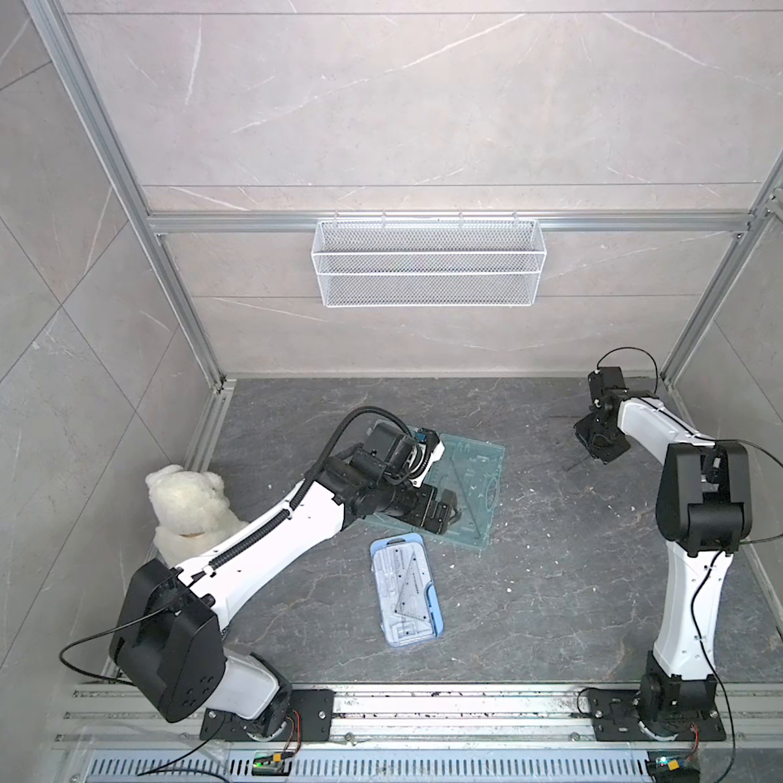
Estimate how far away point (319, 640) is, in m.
0.83
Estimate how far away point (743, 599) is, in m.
0.87
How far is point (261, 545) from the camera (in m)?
0.49
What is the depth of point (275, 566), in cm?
50.2
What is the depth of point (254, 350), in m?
1.21
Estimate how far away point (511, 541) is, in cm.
94.5
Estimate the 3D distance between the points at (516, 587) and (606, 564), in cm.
18.6
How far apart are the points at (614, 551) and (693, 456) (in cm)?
40.1
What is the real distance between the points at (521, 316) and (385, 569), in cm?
65.8
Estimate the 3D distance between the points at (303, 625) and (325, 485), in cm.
41.3
